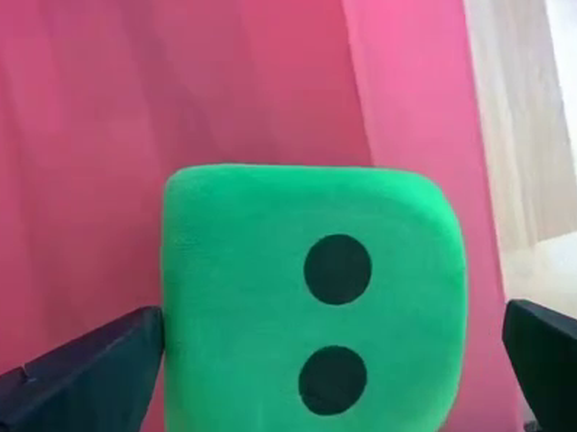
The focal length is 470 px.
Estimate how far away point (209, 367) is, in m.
0.105
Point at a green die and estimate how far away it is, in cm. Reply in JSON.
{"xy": [313, 266], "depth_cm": 10.6}
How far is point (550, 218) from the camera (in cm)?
21.5
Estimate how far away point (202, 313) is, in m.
0.103
